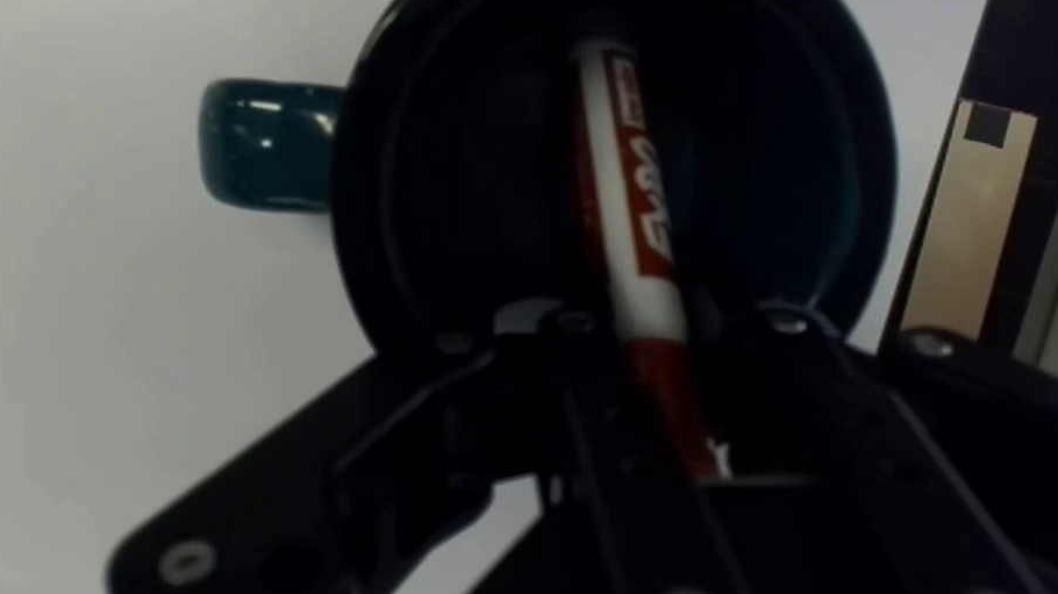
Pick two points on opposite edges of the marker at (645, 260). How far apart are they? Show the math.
Real span ≈ 1.2 cm
Opposite edges: (605, 269), (672, 255)
Span in the image = sqrt((672 - 605)^2 + (269 - 255)^2) = 68 px
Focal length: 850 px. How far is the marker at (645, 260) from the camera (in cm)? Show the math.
Depth = focal length * real span / span in the image = 850 * 1.2 / 68 = 15.0 cm
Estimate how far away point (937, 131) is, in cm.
24.7
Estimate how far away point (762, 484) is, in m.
0.096
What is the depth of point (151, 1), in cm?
22.7
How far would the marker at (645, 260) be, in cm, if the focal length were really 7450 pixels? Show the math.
Depth = focal length * real span / span in the image = 7450 * 1.2 / 68 = 131.5 cm
